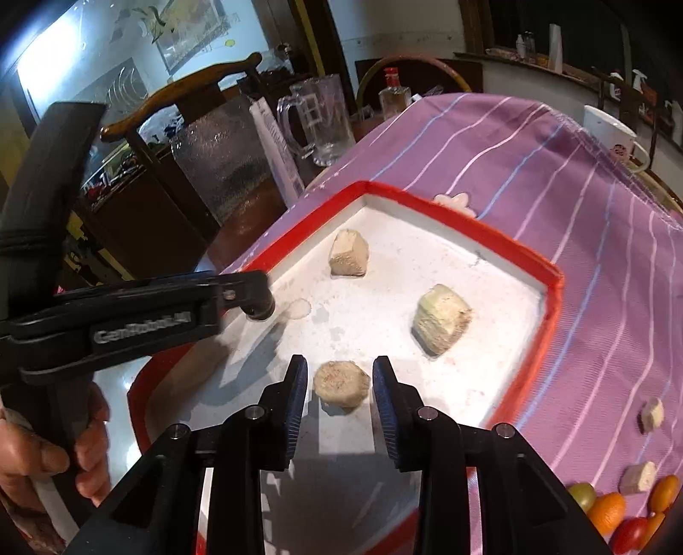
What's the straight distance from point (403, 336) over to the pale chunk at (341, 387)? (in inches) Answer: 2.5 in
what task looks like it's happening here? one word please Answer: grasping
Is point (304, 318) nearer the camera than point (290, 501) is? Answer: no
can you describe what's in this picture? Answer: a hand-held gripper reaches over a white tray with a red rim holding a few pale chunks, set on a purple striped cloth in a cluttered room with chairs and glassware.
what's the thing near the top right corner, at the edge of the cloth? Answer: a white mug
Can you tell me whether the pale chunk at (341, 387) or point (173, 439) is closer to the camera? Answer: point (173, 439)
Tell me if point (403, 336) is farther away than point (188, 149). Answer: no
